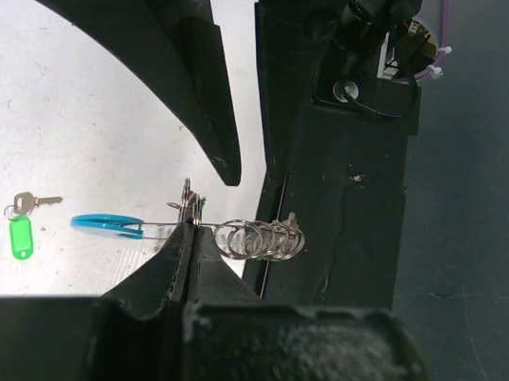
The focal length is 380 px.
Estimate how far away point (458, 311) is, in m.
0.387
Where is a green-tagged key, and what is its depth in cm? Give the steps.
Pixel: (21, 231)
Edges: (19, 215), (23, 259)
Size in the image = sqrt((23 - 19)^2 + (259 - 215)^2) = 44 px
Physical size: about 4.8 cm
Distance from the camera = focal length * physical size / size in the image = 380 * 4.8 / 44 = 41.5 cm
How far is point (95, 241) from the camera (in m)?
0.404
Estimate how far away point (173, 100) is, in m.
0.108
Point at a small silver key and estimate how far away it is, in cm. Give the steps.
Pixel: (25, 202)
Edges: (13, 203), (54, 203)
Size in the image = 54 - 13 = 41 px
Physical size: about 4.6 cm
Distance from the camera = focal length * physical size / size in the image = 380 * 4.6 / 41 = 42.6 cm
